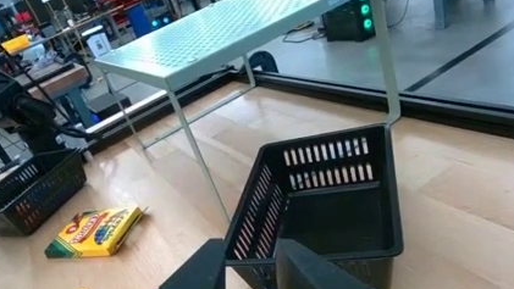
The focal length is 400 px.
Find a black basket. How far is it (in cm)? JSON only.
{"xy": [319, 199], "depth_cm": 36.1}
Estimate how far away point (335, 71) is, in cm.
285.6
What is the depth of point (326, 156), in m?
0.352
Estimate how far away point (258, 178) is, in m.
0.341
